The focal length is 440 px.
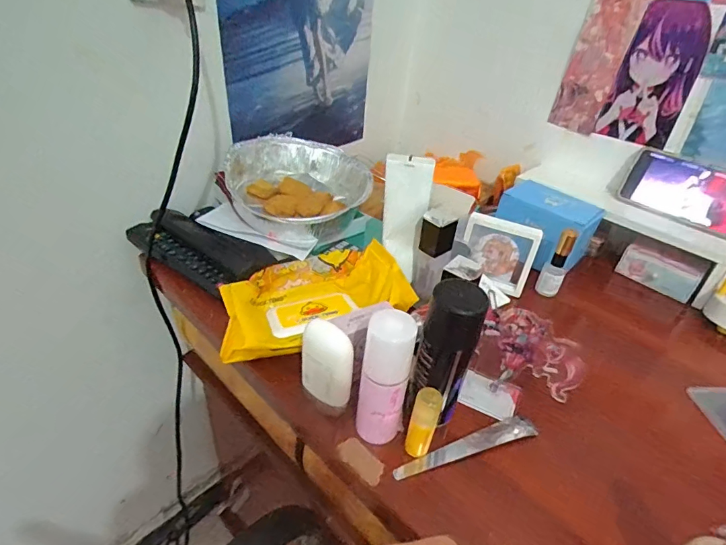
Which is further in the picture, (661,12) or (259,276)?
(661,12)

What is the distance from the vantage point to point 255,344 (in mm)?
425

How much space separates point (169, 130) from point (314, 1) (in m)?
0.273

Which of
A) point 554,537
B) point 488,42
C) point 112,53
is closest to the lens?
point 554,537

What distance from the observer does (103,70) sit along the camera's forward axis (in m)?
0.452

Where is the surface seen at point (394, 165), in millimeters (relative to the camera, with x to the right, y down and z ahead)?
(34, -114, 474)

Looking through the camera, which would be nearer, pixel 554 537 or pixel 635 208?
pixel 554 537

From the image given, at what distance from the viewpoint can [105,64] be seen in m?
0.457

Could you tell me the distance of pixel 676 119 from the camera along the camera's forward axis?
60.0cm

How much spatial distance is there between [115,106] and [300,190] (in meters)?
0.232

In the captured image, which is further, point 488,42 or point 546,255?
point 488,42

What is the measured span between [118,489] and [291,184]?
0.684 meters

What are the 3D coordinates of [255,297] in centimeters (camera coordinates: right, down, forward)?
(-11.8, 2.7, 48.6)

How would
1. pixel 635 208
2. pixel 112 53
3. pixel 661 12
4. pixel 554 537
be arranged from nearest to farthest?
pixel 554 537 → pixel 112 53 → pixel 661 12 → pixel 635 208

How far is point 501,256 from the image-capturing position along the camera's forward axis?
559 millimetres

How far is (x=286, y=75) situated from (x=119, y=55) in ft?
0.769

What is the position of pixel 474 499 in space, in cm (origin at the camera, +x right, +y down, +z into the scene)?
(9.1, 18.6, 36.4)

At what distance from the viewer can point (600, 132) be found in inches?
26.31

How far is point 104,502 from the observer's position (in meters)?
0.827

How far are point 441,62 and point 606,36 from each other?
296 mm

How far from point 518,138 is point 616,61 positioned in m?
0.244

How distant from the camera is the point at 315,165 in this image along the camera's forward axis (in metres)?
0.650

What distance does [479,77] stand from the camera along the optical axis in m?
0.841
